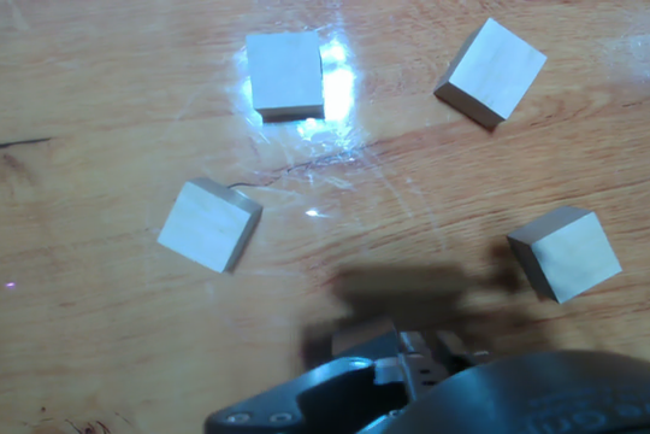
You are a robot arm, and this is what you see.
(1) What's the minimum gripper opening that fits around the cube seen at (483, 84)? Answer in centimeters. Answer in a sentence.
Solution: To fit around the cube seen at (483, 84), the fingers should spread 5.2 centimeters.
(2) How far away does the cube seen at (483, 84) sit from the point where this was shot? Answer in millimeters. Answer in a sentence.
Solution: Relative to the camera, the cube seen at (483, 84) sits at a depth of 372 millimeters.
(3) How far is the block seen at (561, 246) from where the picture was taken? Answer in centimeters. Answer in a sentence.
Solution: The distance between the lens and the block seen at (561, 246) is 38.3 centimeters.
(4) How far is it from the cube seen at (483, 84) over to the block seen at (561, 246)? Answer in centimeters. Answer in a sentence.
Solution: The actual distance between the cube seen at (483, 84) and the block seen at (561, 246) is close to 12.5 centimeters.
